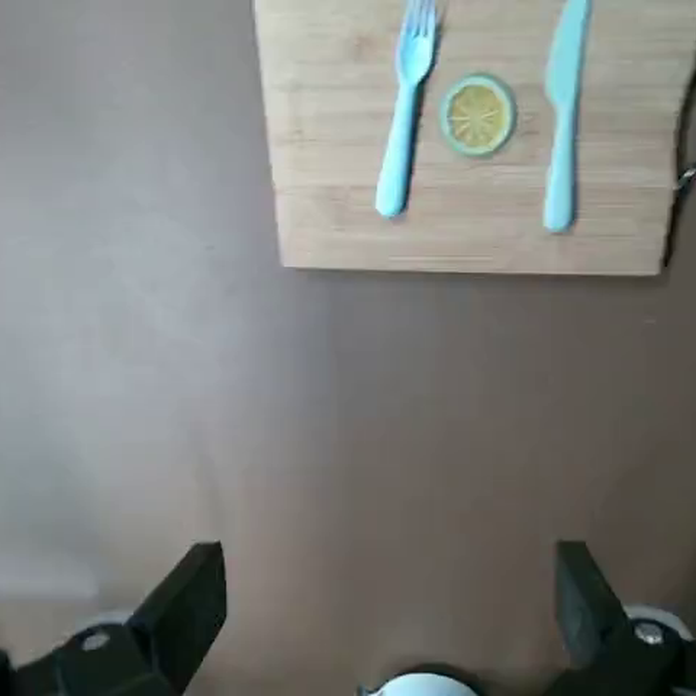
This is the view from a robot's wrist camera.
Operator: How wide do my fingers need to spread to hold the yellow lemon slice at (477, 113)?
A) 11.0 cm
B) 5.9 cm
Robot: B
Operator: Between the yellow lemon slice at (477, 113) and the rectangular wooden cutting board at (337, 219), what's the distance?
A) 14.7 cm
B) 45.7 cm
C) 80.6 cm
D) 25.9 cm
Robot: A
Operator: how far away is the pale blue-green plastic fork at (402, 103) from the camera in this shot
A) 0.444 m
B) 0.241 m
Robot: A
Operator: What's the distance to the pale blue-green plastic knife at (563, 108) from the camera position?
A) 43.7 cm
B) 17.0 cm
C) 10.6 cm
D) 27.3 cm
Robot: A
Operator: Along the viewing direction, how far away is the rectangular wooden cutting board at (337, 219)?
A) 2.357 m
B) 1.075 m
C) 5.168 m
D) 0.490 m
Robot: D
